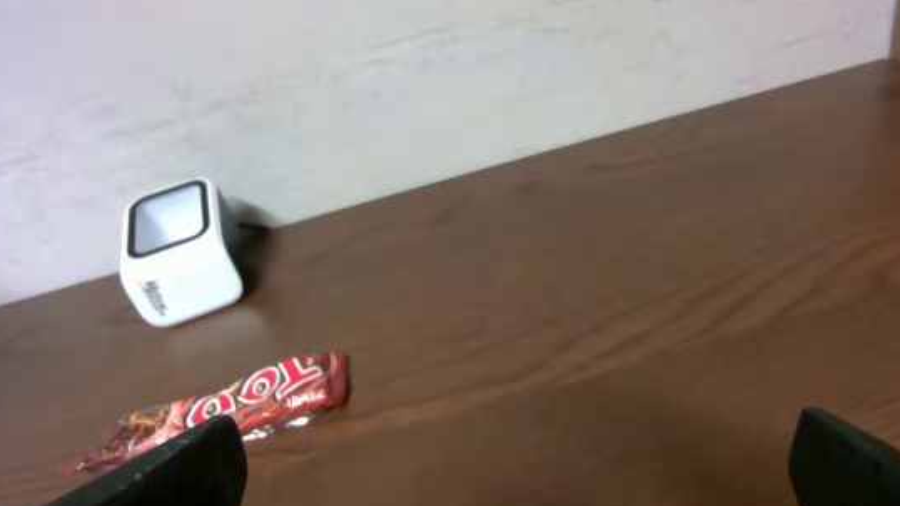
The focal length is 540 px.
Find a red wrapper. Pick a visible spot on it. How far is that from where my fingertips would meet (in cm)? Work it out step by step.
Where the fingertips would meet: pixel (509, 465), depth ≈ 9.5 cm
Red wrapper: pixel (294, 388), depth ≈ 33.9 cm
Forward = object depth - fingertip depth = 33.9 - 9.5 = 24.4 cm
Right of the fingertips ≈ -13.6 cm
Down from the fingertips ≈ 4.1 cm
Distance = √(forward² + right² + down²) = √(24.4² + (-13.6)² + 4.1²) = 28.2 cm
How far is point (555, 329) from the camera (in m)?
0.359
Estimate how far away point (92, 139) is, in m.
0.524
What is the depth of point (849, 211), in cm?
39.2
